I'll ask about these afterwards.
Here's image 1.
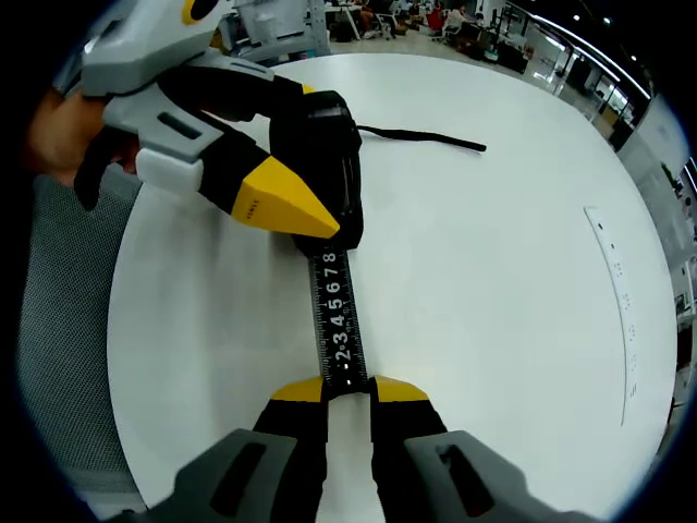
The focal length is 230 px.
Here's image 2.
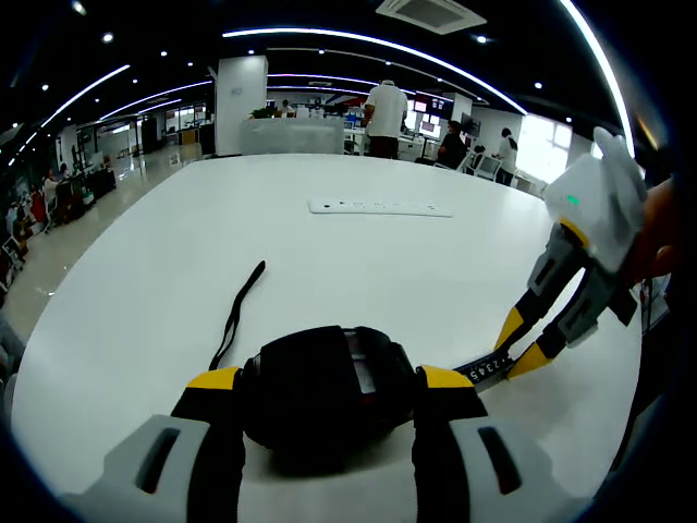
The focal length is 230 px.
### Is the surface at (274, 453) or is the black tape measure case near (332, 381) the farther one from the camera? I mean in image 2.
That's the surface at (274, 453).

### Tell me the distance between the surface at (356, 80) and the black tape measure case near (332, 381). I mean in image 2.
Straight line: 721.4 cm.

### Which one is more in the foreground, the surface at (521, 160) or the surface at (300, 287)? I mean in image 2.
Looks like the surface at (300, 287).

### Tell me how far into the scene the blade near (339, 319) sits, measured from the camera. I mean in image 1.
It's 12.1 cm away.

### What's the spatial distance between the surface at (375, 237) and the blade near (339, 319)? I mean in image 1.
I get 6.5 cm.

